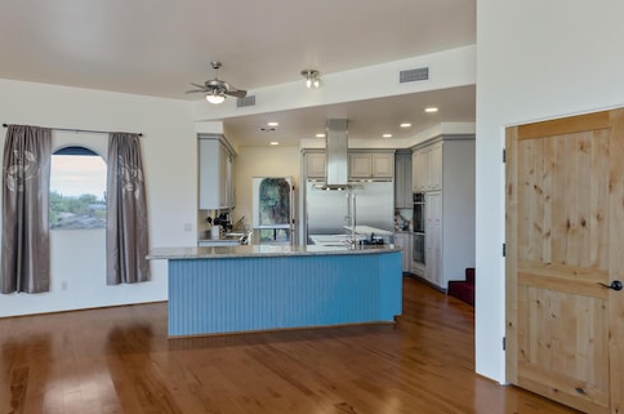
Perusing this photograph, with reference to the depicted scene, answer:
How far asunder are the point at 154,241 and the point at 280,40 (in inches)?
137

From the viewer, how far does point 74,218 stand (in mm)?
5398

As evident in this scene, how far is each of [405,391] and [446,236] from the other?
12.9 feet

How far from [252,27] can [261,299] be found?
275cm

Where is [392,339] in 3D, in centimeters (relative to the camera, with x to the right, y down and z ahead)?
(84, 140, 429)

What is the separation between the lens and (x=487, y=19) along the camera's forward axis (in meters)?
3.26

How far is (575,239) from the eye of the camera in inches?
109

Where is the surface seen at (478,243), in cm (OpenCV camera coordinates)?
(137, 30, 337)

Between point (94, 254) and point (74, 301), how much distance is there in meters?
0.66

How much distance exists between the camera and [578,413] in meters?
2.72

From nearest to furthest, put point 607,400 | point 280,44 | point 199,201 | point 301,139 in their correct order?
point 607,400, point 280,44, point 199,201, point 301,139

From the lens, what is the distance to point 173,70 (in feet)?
15.6

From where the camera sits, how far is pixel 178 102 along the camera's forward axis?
604 centimetres

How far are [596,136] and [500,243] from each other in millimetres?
972

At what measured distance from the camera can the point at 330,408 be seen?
9.17 ft

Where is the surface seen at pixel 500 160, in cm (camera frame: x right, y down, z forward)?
(146, -36, 319)

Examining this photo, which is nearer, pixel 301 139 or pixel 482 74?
pixel 482 74

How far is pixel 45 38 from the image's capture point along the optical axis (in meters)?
3.81

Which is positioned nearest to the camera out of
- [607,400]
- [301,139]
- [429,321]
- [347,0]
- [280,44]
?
[607,400]

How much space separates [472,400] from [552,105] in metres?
2.15

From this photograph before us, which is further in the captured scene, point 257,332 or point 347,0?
point 257,332

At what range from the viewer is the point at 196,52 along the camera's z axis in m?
4.21
